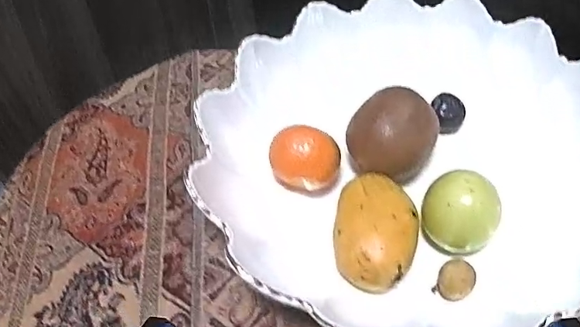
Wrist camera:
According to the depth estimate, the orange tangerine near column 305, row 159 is 29 cm from the camera.
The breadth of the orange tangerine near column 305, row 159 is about 4 cm.
